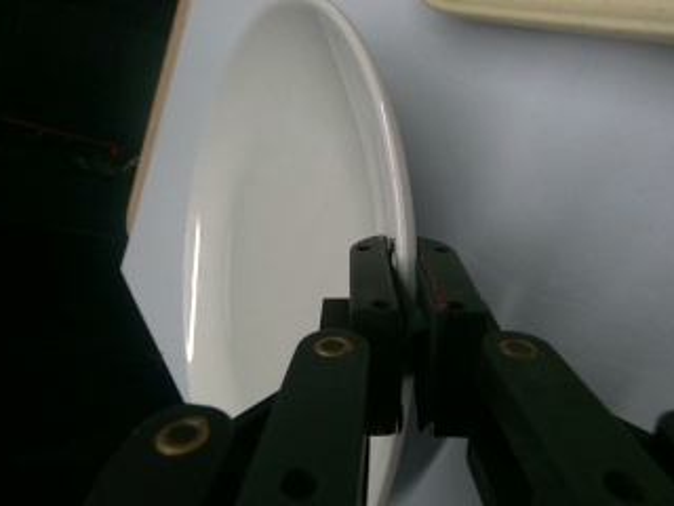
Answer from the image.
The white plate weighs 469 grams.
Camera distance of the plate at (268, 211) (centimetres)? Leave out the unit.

21

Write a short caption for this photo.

Robot gripper holding a white plate

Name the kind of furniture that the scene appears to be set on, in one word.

Table

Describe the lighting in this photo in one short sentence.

The lighting is dim, with the left side falling into near-black darkness.

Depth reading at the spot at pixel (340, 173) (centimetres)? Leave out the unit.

17

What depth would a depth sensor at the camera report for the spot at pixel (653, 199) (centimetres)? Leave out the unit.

10

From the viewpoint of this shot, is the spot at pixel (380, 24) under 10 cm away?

No.

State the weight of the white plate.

The white plate weighs 469 grams.

